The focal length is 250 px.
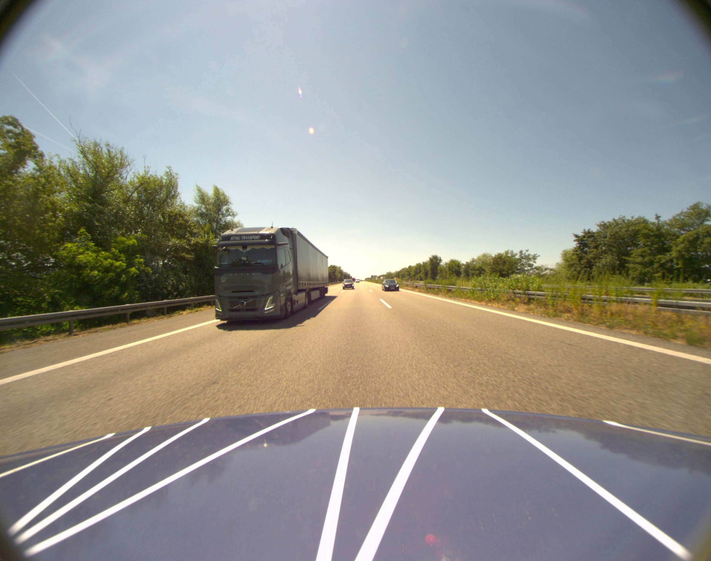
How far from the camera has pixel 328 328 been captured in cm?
856

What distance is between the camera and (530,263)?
4906 cm

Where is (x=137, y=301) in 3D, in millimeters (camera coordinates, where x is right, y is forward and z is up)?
(-10635, 12085, -881)

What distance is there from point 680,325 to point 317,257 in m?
16.8

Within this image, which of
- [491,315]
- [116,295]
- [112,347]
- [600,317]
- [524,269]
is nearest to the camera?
[112,347]

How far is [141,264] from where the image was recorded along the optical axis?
14.4m

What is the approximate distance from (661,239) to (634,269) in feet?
11.8

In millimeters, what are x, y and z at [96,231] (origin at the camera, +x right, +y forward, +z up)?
(-12850, 12311, 2571)

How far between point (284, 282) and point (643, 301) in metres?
11.9

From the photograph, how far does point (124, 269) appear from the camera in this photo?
1130 cm

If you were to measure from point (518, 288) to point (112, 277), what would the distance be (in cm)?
1879

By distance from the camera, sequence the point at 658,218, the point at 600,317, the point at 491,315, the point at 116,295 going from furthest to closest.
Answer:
the point at 658,218 → the point at 116,295 → the point at 491,315 → the point at 600,317

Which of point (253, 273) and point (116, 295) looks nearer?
point (253, 273)

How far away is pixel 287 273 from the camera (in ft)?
34.0

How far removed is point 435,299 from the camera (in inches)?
701

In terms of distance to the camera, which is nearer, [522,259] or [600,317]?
[600,317]

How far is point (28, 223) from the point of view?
35.5 ft

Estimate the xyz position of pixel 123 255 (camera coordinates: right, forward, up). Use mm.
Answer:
(-11736, 12526, 1364)

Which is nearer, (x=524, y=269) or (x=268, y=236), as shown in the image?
(x=268, y=236)

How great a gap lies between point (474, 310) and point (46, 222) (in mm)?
18853

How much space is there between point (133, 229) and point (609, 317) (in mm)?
23411

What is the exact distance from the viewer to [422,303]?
1537 cm

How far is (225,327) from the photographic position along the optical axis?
941cm
